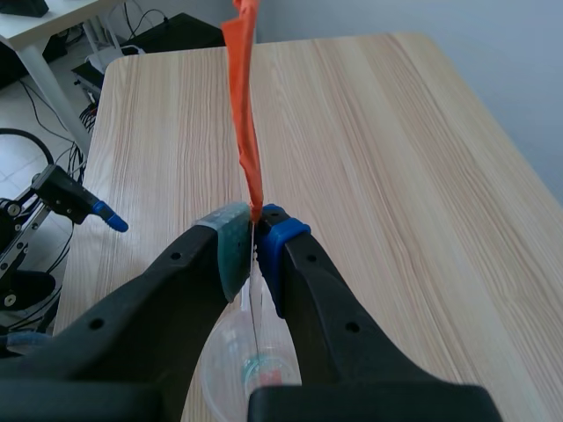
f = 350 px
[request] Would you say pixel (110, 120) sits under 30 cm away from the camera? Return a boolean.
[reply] False
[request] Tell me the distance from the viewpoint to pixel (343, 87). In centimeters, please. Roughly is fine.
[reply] Depth: 57 cm.
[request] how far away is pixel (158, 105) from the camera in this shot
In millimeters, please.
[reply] About 535 mm.
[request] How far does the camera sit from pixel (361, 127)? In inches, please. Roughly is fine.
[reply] It's roughly 20 in from the lens.
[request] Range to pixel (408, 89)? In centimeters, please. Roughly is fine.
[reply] 57 cm from the camera.
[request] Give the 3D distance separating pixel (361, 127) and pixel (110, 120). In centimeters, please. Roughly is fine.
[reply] The distance is about 38 cm.
